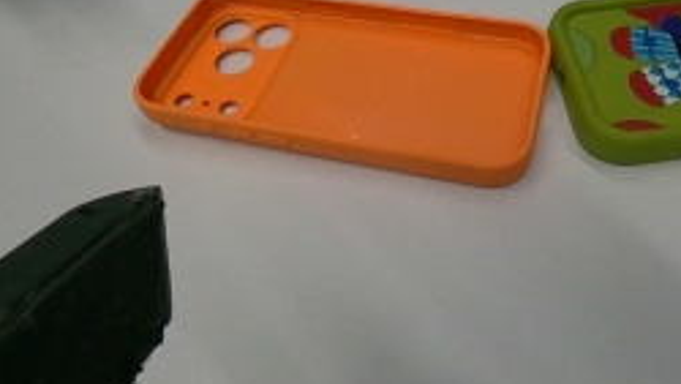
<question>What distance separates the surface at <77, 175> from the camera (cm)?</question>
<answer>about 23.5 centimetres</answer>
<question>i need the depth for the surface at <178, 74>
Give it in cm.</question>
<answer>about 25.4 centimetres</answer>
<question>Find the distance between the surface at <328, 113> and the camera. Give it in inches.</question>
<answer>about 8.9 inches</answer>
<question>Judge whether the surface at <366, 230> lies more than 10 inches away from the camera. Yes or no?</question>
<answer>no</answer>
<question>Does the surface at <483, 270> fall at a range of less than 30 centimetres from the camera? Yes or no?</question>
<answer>yes</answer>
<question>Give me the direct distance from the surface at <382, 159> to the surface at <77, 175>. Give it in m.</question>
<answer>about 0.118 metres</answer>
